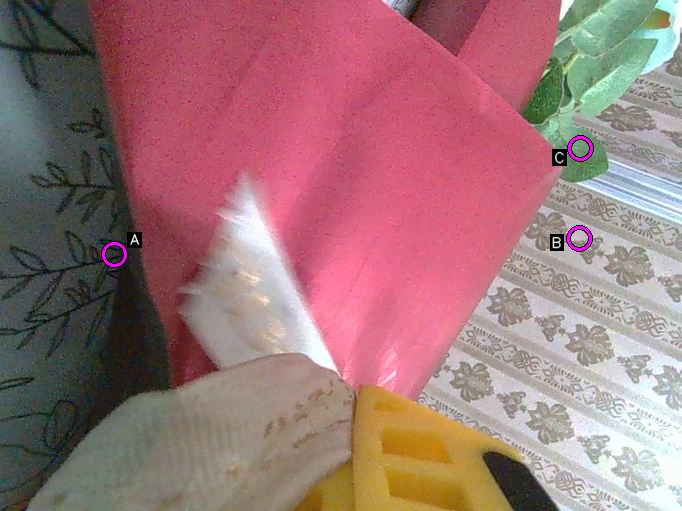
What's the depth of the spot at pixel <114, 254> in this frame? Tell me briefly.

I'd say 6.8 centimetres.

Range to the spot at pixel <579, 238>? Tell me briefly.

About 67.6 centimetres from the camera.

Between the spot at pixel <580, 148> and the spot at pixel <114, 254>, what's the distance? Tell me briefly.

About 25.2 centimetres.

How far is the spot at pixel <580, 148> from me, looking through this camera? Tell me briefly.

Somewhere near 23.8 centimetres.

